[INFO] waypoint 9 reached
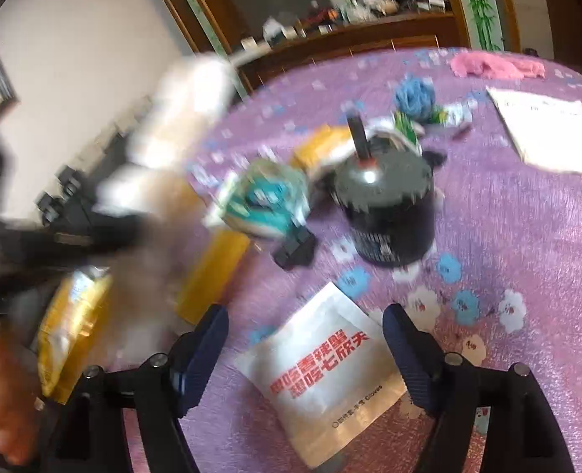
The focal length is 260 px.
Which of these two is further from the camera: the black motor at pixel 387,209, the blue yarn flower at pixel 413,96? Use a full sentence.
When the black motor at pixel 387,209 and the blue yarn flower at pixel 413,96 are compared by camera distance, the farther is the blue yarn flower.

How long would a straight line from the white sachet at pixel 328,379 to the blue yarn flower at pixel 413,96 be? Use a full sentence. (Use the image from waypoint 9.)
The vector from the white sachet at pixel 328,379 to the blue yarn flower at pixel 413,96 has a length of 0.222 m.

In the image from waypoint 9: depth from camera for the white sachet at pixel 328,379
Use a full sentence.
The white sachet at pixel 328,379 sits 0.112 m from the camera.

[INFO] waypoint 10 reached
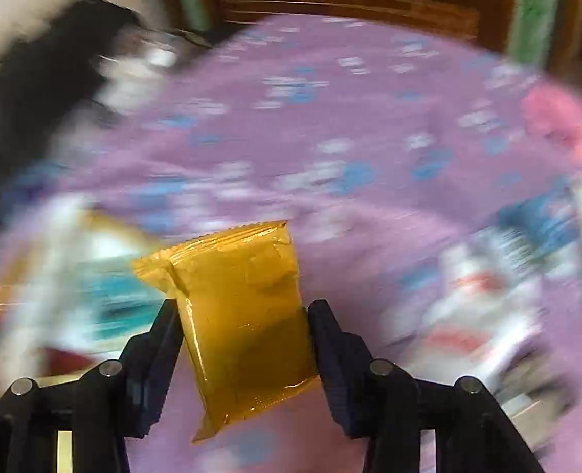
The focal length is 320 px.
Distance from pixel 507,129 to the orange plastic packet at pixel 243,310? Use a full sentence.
The real-world distance between the orange plastic packet at pixel 243,310 and pixel 507,129 is approximately 0.363 m.

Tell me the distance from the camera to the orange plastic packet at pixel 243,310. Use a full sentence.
From where the picture was taken, the orange plastic packet at pixel 243,310 is about 0.108 m away.

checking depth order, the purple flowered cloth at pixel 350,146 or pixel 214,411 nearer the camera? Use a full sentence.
Weighing the purple flowered cloth at pixel 350,146 against pixel 214,411 for camera distance, the nearer is pixel 214,411.

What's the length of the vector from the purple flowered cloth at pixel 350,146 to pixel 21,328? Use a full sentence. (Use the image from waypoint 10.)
A straight line from the purple flowered cloth at pixel 350,146 to pixel 21,328 would be 0.305 m long.

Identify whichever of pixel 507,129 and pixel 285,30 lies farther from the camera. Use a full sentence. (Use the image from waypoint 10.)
Of the pair pixel 507,129 and pixel 285,30, the one farther out is pixel 285,30.

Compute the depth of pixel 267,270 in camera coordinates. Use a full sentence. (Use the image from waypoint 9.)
Pixel 267,270 has a depth from the camera of 0.176 m.

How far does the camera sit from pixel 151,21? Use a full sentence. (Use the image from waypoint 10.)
The distance from the camera to pixel 151,21 is 1.196 m.

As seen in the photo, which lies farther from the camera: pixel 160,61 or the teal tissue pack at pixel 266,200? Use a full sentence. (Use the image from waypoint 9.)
Measured from the camera, the farther of pixel 160,61 and the teal tissue pack at pixel 266,200 is pixel 160,61.

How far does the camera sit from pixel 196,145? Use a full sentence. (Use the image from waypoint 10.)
Pixel 196,145 sits 0.295 m from the camera.

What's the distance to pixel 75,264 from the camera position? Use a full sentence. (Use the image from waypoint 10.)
The distance between the lens and pixel 75,264 is 0.211 m.

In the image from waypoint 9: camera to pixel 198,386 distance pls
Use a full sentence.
Pixel 198,386 is at a depth of 0.073 m.

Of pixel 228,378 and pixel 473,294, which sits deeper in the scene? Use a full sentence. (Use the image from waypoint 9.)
When pixel 228,378 and pixel 473,294 are compared by camera distance, the farther is pixel 228,378.

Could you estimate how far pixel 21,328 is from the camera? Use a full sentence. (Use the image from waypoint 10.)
The estimated depth of pixel 21,328 from the camera is 0.140 m.

